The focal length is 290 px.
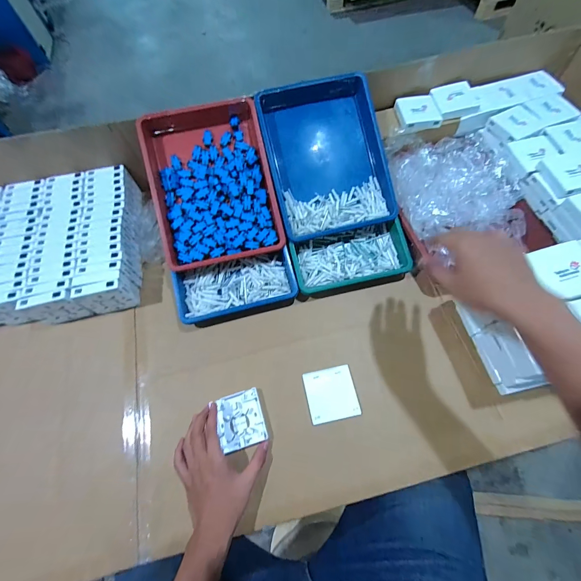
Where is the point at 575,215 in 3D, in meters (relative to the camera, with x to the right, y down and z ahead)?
(0.510, -0.134, 0.515)

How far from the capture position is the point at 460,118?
25.67 inches

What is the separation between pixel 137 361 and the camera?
559mm

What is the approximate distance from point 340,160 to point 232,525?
0.676 metres

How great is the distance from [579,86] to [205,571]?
1266 millimetres

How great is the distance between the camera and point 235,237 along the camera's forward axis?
1.922ft

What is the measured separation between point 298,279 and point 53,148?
59.0cm

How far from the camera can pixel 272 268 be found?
60.4 centimetres

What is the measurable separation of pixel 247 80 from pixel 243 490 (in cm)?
267.6

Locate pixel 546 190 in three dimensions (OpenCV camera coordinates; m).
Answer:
(0.493, -0.193, 0.553)

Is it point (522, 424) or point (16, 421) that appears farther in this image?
point (16, 421)

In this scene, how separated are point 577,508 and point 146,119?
5.493ft

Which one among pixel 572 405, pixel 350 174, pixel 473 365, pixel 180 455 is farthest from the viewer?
pixel 350 174

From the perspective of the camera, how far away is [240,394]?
0.520m

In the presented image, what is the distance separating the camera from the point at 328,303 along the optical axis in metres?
0.592

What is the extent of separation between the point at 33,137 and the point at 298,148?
21.17 inches

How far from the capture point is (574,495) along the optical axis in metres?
0.961

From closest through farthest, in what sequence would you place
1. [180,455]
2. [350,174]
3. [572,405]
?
[572,405], [180,455], [350,174]

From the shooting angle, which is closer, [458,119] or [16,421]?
[16,421]

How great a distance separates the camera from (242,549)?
46.5 cm

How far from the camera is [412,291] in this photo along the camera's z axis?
1.947 feet

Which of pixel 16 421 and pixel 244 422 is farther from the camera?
pixel 16 421

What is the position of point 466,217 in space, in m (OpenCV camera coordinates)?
(0.379, -0.157, 0.618)
